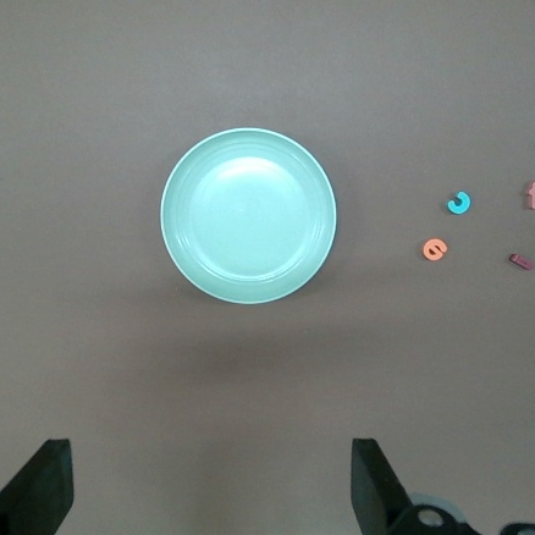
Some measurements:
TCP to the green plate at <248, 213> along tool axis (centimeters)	39.6
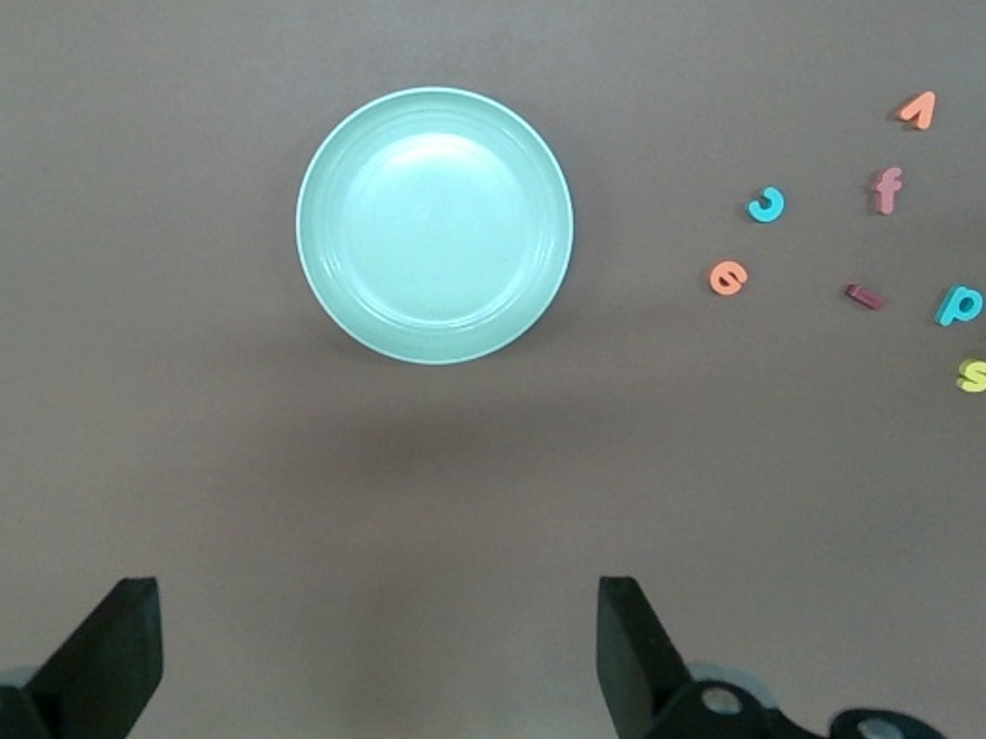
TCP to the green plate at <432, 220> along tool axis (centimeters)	39.2
